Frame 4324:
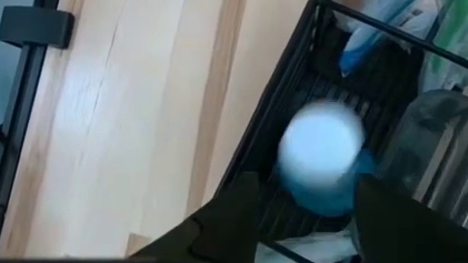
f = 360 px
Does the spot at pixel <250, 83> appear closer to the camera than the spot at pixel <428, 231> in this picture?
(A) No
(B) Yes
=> A
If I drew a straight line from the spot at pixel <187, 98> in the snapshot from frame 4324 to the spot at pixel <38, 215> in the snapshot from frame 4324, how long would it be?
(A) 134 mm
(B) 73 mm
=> A
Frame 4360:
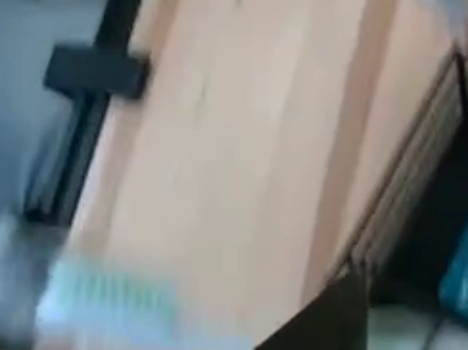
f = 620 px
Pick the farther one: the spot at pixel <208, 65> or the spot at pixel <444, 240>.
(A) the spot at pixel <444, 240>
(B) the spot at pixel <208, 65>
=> B
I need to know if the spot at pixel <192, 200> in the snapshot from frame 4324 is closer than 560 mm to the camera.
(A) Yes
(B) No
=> A
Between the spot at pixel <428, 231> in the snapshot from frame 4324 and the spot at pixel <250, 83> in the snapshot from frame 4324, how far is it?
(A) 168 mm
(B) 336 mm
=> A
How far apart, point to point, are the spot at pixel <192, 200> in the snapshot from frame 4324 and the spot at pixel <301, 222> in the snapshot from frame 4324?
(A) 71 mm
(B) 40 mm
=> A
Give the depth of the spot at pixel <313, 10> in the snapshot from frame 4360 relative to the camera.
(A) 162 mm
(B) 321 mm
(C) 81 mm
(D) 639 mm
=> B
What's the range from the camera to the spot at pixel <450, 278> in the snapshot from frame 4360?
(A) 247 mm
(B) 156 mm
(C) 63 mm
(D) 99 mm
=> A
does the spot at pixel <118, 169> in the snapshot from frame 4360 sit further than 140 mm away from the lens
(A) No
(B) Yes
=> B
